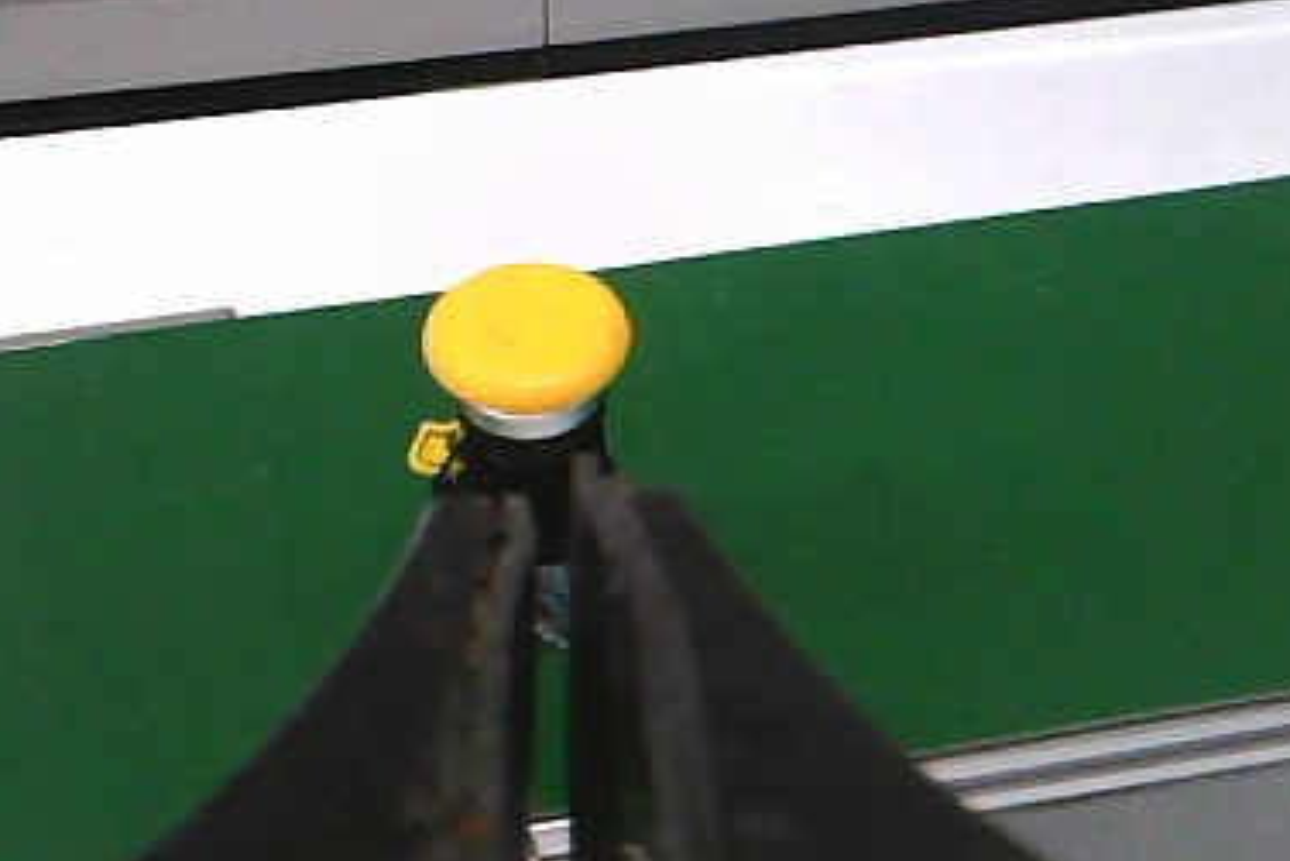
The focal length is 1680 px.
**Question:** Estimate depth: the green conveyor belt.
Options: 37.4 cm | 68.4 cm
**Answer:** 37.4 cm

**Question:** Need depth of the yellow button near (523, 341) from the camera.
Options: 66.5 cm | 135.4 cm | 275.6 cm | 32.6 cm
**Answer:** 32.6 cm

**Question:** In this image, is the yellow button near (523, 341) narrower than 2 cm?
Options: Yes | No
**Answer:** No

